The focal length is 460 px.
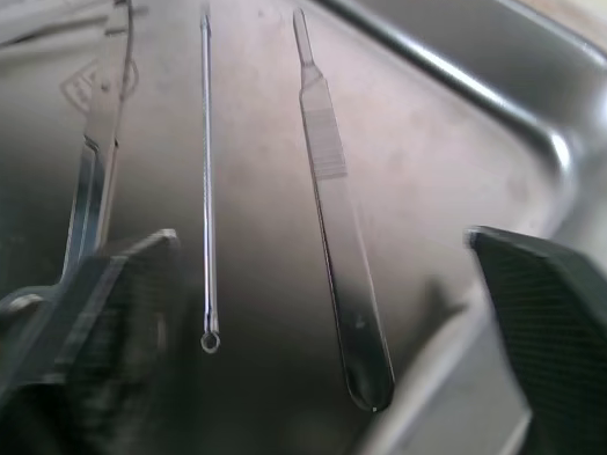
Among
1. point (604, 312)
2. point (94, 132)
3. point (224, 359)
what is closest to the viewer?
point (604, 312)

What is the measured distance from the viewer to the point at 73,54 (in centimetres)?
14.0

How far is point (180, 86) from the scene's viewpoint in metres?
0.138

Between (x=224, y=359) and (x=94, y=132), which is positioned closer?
(x=224, y=359)

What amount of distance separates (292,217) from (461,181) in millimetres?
48

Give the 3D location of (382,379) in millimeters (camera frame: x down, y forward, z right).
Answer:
(34, 105, 18)

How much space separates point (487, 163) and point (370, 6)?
0.215 feet

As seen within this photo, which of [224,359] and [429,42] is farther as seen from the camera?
[429,42]

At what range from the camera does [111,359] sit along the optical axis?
0.067 m

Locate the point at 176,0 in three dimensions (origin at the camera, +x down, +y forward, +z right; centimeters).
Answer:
(-7.8, 15.1, -4.4)

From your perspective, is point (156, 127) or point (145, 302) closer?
point (145, 302)

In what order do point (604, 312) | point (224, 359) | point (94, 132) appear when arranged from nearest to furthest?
point (604, 312)
point (224, 359)
point (94, 132)

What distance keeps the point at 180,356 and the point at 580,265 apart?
81mm

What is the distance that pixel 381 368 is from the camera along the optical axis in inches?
4.18

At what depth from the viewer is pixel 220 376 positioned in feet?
0.337

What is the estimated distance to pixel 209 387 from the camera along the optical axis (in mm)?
101

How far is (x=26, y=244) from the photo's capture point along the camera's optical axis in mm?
111

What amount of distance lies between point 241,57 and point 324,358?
96 millimetres

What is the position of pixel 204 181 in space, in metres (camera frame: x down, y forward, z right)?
(-0.013, 0.125, -0.028)

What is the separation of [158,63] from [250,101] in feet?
0.110

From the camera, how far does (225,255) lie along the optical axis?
116mm

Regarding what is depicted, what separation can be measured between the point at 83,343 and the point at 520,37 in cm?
13.6

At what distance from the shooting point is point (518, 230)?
123 mm
